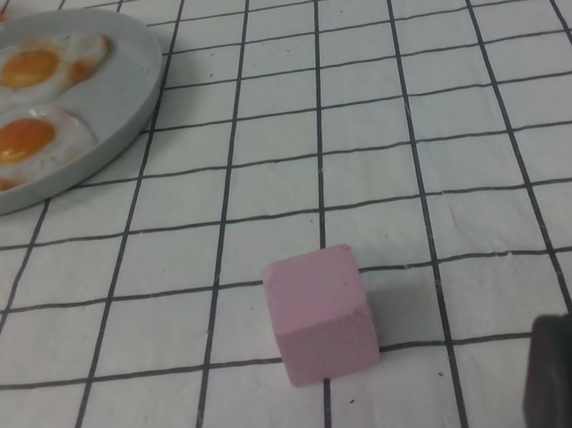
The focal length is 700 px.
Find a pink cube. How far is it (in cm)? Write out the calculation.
Location: (319, 313)
Endpoints: (303, 254), (338, 377)
Size in the image = √((338 - 303)² + (377 - 254)²) = 128 px
True size ≈ 4.8 cm
Depth = focal length · true size / size in the image = 700 · 4.8 / 128 = 26.2 cm
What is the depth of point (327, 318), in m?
0.241
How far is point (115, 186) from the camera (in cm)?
36.8
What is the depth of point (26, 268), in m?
0.335
